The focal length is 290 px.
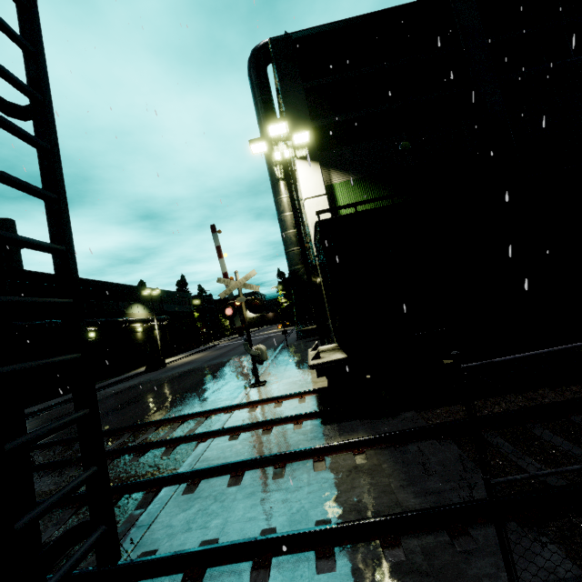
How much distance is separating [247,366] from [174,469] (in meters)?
14.2

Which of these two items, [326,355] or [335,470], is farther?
[326,355]

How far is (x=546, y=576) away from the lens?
263 cm

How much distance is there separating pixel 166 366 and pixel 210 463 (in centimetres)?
3193

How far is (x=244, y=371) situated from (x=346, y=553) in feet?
53.6

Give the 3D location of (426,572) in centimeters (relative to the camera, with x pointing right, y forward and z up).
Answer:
(134, 289, -280)

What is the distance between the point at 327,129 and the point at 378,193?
362 centimetres

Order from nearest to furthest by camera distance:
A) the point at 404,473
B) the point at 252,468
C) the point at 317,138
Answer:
the point at 404,473 < the point at 252,468 < the point at 317,138

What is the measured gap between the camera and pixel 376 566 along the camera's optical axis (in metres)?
3.06

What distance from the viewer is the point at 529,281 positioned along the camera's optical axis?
972cm

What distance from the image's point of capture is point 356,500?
4.14 metres

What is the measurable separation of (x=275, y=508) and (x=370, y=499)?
1.39 metres

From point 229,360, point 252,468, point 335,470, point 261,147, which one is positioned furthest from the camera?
point 229,360

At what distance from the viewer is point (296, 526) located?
3875 millimetres

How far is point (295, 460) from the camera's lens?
18.0 feet

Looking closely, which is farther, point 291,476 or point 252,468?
point 252,468

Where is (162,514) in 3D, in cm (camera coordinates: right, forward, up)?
(-211, 478, -367)

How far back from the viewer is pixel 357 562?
3160 mm

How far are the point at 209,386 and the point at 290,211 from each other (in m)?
10.5

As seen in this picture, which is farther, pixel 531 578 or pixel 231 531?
pixel 231 531

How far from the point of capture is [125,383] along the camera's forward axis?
2611 centimetres

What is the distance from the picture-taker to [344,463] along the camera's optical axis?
5.17m

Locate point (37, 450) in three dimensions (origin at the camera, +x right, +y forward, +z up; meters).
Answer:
(-9.10, 10.45, -5.73)
